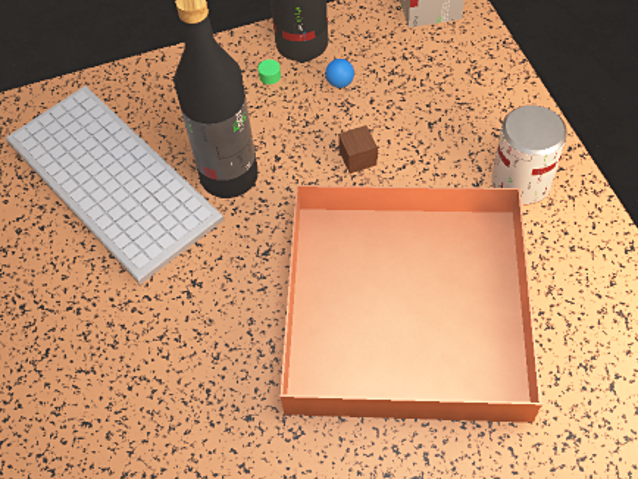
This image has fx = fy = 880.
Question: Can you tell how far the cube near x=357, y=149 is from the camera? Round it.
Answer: 110 cm.

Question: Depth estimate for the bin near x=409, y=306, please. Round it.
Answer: 102 cm.

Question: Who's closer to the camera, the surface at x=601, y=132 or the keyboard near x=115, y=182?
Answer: The keyboard near x=115, y=182.

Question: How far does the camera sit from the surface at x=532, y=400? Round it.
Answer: 94 cm.

